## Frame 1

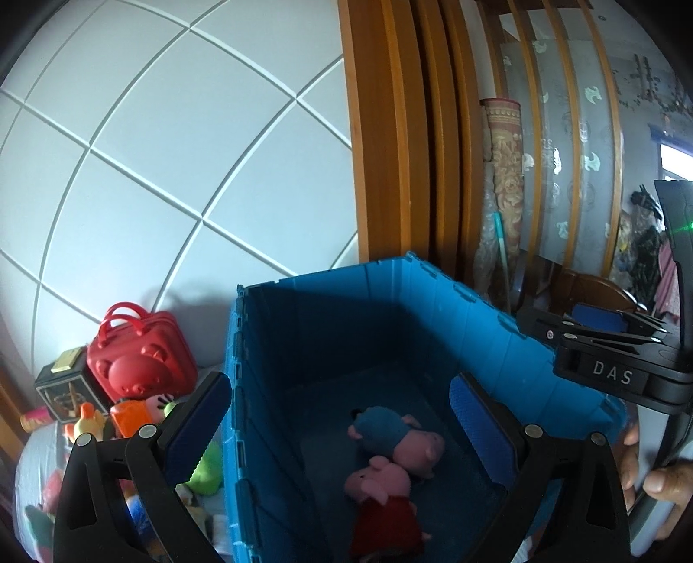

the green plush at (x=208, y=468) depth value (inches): 14.2
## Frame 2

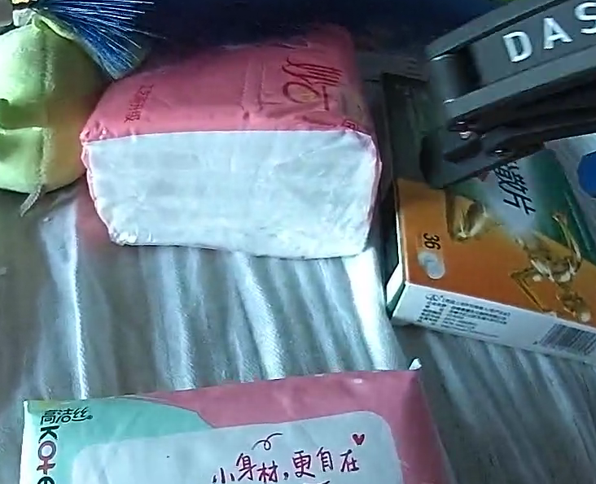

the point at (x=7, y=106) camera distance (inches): 5.6
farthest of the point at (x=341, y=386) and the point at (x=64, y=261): point at (x=64, y=261)
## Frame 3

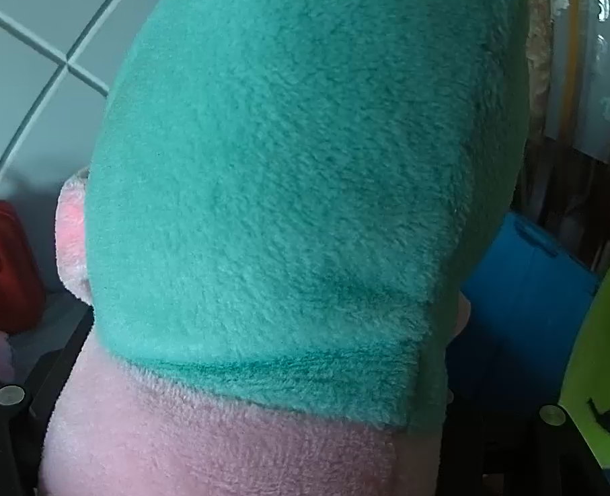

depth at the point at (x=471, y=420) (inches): 2.9
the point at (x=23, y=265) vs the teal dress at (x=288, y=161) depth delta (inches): 20.2
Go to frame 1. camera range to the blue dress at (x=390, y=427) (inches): 17.7
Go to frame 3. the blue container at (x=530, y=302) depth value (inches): 15.1
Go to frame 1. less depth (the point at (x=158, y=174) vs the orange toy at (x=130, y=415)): orange toy at (x=130, y=415)
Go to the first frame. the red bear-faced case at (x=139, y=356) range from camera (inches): 19.7
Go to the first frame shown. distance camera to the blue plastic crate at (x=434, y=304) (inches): 20.7
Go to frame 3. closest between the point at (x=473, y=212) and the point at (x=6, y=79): point at (x=473, y=212)
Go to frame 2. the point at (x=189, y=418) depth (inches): 3.2
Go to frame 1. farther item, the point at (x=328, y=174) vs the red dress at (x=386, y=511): point at (x=328, y=174)
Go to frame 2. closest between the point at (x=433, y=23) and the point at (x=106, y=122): point at (x=106, y=122)
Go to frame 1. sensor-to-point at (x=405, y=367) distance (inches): 26.6
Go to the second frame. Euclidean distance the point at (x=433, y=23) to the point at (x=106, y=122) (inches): 8.2
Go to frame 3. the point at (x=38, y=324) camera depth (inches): 24.9
